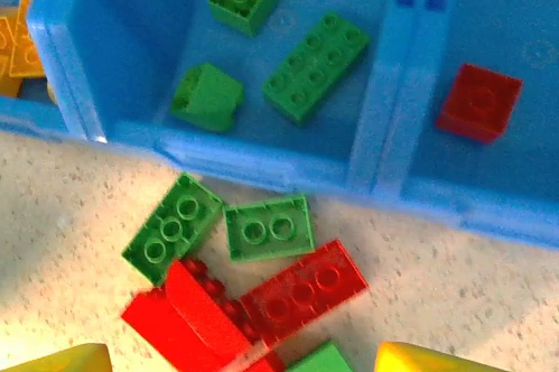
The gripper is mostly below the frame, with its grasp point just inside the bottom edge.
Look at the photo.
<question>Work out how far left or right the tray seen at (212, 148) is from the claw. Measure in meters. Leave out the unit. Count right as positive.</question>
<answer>-0.014</answer>
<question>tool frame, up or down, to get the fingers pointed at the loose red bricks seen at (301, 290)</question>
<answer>down</answer>
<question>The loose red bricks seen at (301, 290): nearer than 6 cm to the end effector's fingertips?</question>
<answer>No</answer>
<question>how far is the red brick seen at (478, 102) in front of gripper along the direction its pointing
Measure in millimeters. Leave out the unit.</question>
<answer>166</answer>
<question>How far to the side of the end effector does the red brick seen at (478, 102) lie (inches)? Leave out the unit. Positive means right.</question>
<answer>5.1</answer>
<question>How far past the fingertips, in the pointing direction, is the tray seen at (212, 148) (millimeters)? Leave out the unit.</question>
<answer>147</answer>
